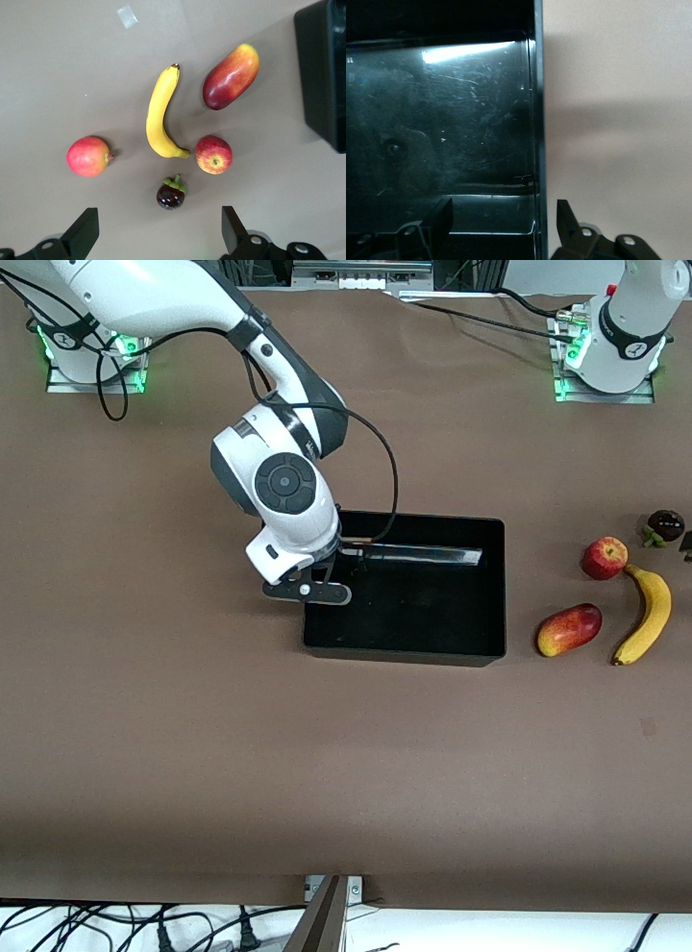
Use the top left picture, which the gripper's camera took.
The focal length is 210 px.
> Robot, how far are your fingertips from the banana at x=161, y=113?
about 244mm
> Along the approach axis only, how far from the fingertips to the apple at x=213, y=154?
about 226mm
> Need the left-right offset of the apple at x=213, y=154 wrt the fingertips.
82mm right
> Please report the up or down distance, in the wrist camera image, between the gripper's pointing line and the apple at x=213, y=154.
1mm up
